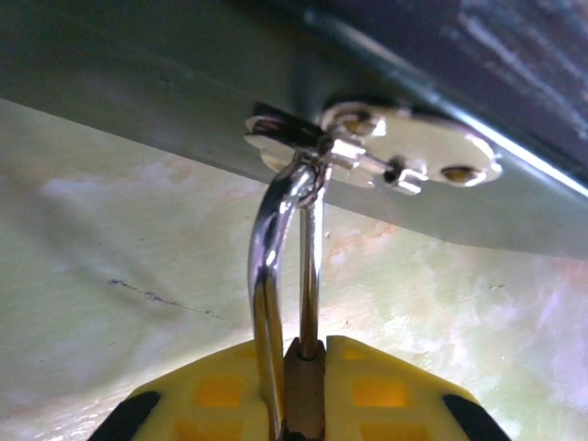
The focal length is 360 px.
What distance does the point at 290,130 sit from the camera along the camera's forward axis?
0.202 feet

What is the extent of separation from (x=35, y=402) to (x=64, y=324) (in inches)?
0.90

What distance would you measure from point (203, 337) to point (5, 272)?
59 millimetres

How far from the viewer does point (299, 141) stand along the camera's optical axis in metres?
0.061

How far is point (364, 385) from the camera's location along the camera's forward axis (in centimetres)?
6.9

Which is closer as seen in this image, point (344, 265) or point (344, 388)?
point (344, 388)

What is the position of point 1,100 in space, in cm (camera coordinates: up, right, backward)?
(3.2, -7.9, -9.7)

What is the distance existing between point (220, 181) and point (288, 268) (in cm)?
3.9

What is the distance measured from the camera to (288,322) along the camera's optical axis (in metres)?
0.131

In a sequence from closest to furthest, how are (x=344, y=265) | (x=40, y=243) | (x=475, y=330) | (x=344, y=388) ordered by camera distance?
(x=344, y=388), (x=40, y=243), (x=344, y=265), (x=475, y=330)

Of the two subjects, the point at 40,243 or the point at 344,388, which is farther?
the point at 40,243

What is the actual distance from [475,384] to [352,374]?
131 mm

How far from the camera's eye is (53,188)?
10.3 centimetres

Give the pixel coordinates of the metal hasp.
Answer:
(404,161)

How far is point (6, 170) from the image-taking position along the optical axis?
98 mm

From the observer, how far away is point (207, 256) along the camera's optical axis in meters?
0.120

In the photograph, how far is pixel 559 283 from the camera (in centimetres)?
18.9

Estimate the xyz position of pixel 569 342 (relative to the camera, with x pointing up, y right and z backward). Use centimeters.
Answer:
(-6.6, 14.9, -19.3)
